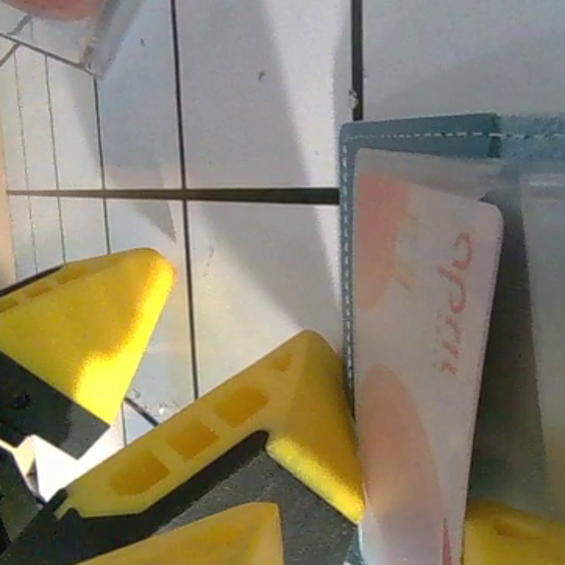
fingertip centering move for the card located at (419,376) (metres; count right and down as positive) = [0.01, -0.02]
